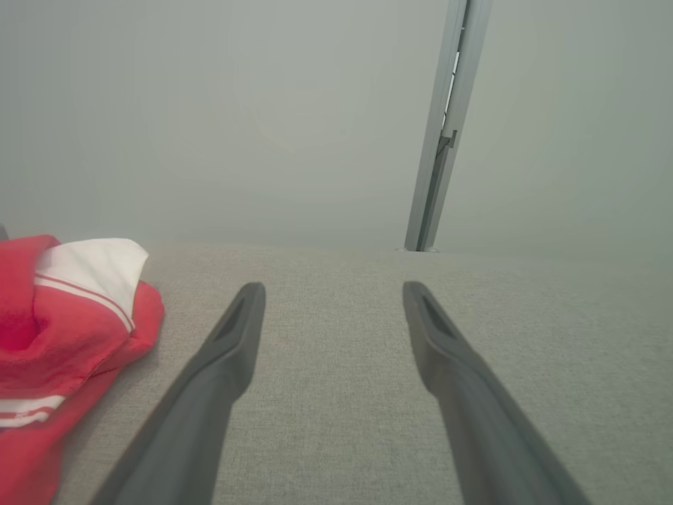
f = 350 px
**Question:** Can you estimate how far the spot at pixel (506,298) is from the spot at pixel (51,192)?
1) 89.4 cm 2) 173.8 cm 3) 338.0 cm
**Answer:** 1

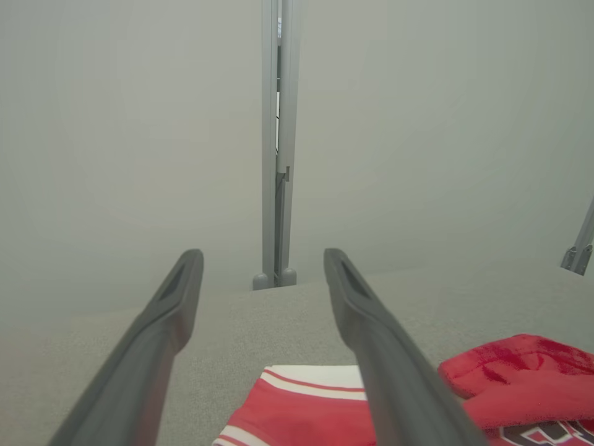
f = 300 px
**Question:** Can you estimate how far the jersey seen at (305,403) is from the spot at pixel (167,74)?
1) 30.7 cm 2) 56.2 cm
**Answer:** 2

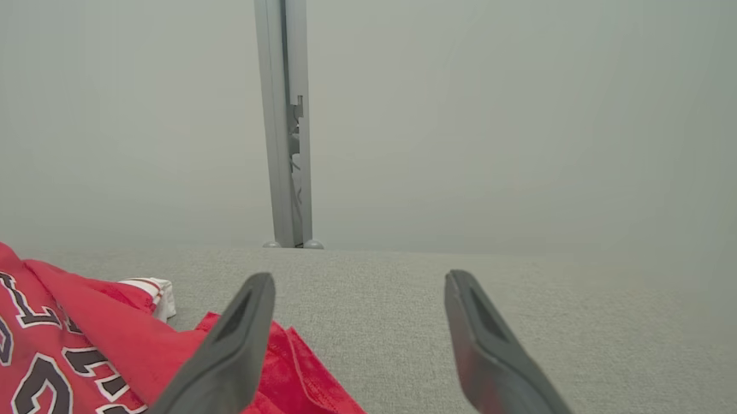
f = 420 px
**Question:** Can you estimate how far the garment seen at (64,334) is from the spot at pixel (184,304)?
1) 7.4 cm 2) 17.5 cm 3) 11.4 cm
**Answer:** 3

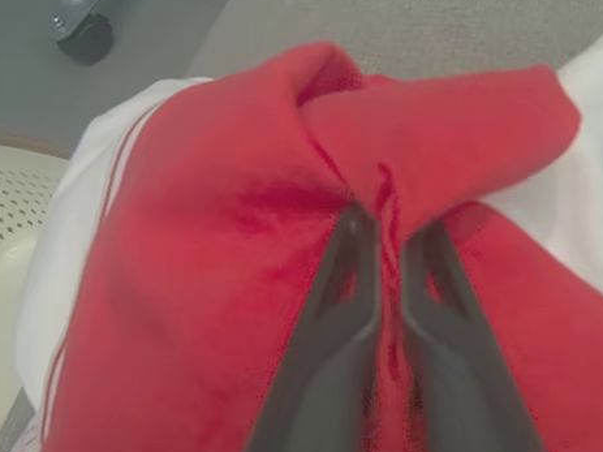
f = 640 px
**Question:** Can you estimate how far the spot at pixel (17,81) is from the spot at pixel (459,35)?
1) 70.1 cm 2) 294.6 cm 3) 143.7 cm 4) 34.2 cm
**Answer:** 1

